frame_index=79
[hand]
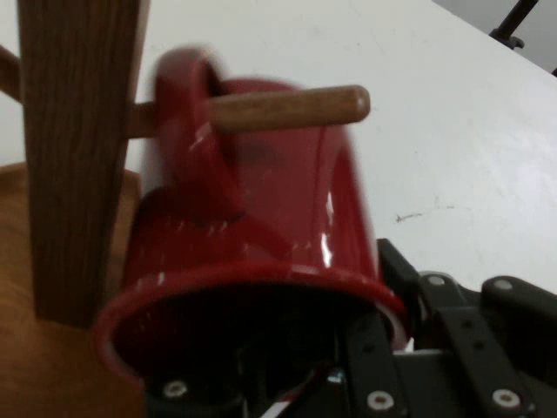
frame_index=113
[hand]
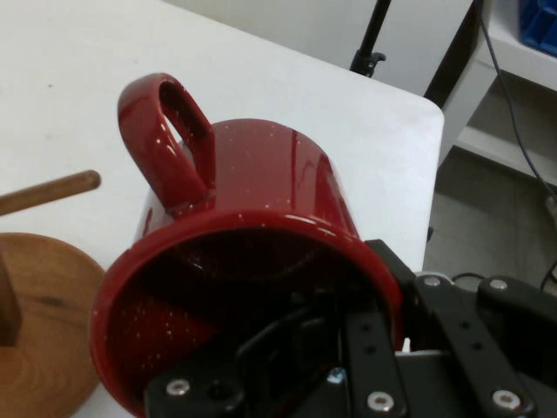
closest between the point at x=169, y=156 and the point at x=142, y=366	point at x=169, y=156
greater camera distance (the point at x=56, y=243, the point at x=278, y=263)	point at x=56, y=243
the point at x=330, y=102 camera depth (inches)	22.6
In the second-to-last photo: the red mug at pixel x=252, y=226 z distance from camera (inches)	5.1
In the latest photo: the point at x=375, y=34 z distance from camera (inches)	28.8
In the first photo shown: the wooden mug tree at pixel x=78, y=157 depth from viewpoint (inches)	5.3
